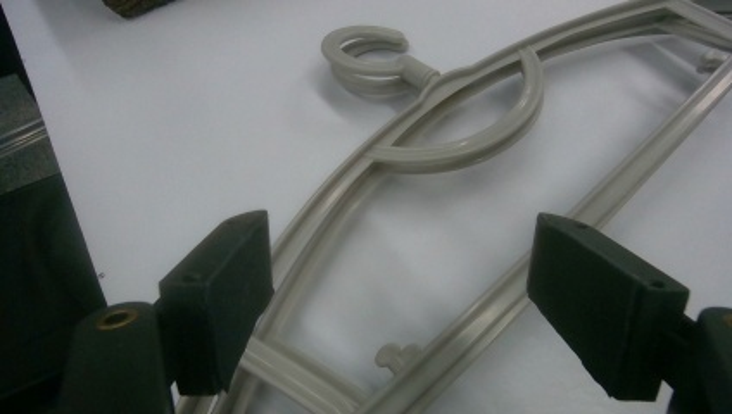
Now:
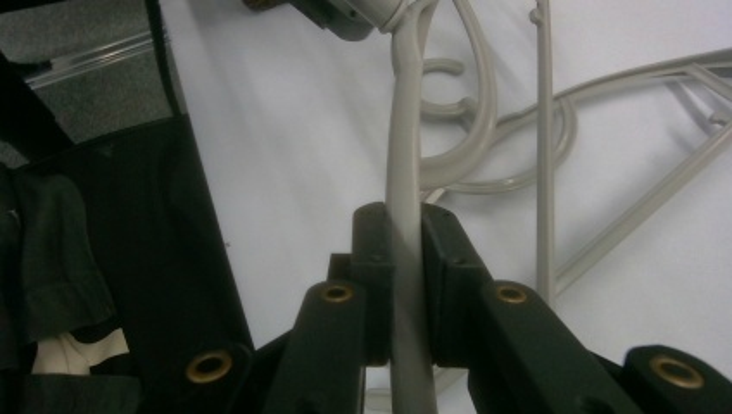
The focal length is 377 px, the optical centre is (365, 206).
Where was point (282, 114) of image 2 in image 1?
[167, 114]
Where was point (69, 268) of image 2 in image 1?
out of view
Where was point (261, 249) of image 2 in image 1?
[148, 272]
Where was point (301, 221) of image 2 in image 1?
[199, 228]
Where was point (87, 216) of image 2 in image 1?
out of view
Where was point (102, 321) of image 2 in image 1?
out of view
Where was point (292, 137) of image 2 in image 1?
[181, 135]
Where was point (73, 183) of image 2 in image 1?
out of view
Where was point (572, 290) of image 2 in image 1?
hidden
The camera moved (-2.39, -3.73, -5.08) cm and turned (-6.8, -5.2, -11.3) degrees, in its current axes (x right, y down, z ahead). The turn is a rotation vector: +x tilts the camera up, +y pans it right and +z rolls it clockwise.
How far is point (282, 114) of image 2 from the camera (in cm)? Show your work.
Same point in image 1: (167, 114)
Lens distortion: small
Corrected for the turn = (167, 114) rotated by (6.8, 5.2, 11.3) degrees = (227, 36)
Disparity in y = 36 - 114 = -78 px
Pixels from centre = 36 - 206 = -170 px
Depth = (focal length * move down - pixels from centre * move ahead) / disparity = (377 * (-3.73) - (-170) * (-5.08)) / (-78) = (-1406.21 - 863.6) / (-78) = -2269.81 / (-78) = 29.1 cm
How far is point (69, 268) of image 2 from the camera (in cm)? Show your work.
Same point in image 1: out of view, so can't triangulate
Depth ≈ 30.4 cm
